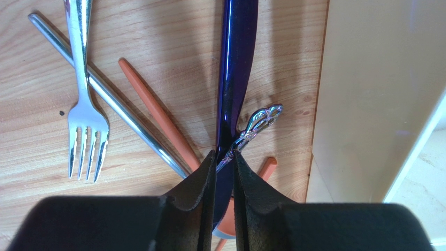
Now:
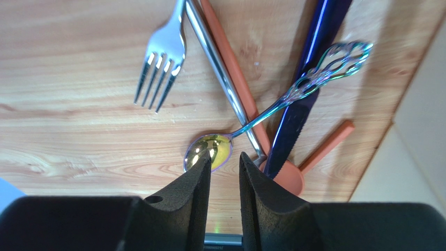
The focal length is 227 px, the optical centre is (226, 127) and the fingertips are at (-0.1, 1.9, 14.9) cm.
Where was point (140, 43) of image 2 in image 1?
[46, 121]
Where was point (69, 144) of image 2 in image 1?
[1, 219]
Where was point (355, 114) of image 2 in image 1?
[278, 151]
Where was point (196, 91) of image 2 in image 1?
[119, 154]
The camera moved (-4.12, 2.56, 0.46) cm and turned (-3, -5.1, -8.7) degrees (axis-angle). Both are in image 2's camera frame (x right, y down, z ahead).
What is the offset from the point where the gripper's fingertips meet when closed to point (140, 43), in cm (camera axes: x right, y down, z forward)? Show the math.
Same point in image 1: (46, 121)
Lens distortion: small
With the camera's turn undone = (46, 121) rotated by (3, 5.1, 8.7) degrees = (79, 86)
Parallax in x = 79 − 140 = -61 px
Pixels from centre = 79 − 226 = -147 px
Depth = (focal length × move right − pixels from centre × move ahead) ÷ parallax = (227 × (-4.12) − (-147) × 0.46) ÷ (-61) = (-935.24 − (-67.62)) ÷ (-61) = -867.62 ÷ (-61) = 14.2 cm
Right of the camera = (x − centre x) × depth ÷ focal length = (140 − 226) × 14.2 ÷ 227 = -5.4 cm
Down from the camera = (y − centre y) × depth ÷ focal length = (43 − 127) × 14.2 ÷ 227 = -5.3 cm
Offset = (right, down, depth) − fingertips = (-5.4, -5.3, 14.2) − (-0.1, 1.9, 14.9) = (-5.3, -7.2, -0.7) cm
Between the fingers? no
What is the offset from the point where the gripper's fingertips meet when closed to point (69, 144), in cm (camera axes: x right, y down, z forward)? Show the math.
Same point in image 1: (1, 219)
Lens distortion: small
With the camera's turn undone = (1, 219) rotated by (3, 5.1, 8.7) degrees = (32, 169)
Parallax in x = 32 − 69 = -37 px
Pixels from centre = 32 − 226 = -194 px
Depth = (focal length × move right − pixels from centre × move ahead) ÷ parallax = (227 × (-4.12) − (-194) × 0.46) ÷ (-37) = (-935.24 − (-89.24)) ÷ (-37) = -846 ÷ (-37) = 22.9 cm
Right of the camera ≈ -16.0 cm
Down from the camera ≈ 1.7 cm
Offset = (right, down, depth) − fingertips = (-16.0, 1.7, 22.9) − (-0.1, 1.9, 14.9) = (-15.9, -0.2, 8.0) cm
Between the fingers? no
